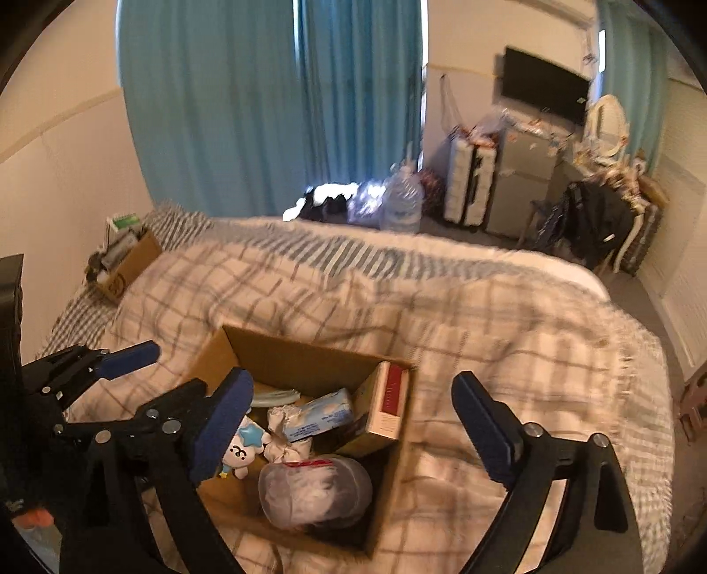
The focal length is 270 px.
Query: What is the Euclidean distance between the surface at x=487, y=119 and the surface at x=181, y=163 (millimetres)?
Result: about 1970 mm
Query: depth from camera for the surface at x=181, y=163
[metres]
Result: about 0.91 m
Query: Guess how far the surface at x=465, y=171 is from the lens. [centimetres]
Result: about 153 cm
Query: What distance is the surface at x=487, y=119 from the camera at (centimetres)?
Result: about 152 cm
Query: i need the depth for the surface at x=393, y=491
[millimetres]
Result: about 168 mm
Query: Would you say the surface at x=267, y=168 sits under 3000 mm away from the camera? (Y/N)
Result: Y
